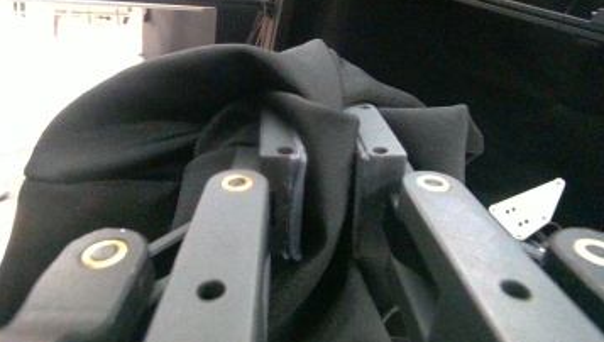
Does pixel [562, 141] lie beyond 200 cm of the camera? no
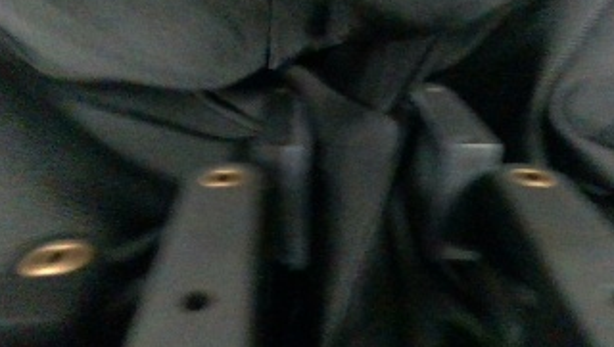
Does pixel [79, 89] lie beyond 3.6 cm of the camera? yes
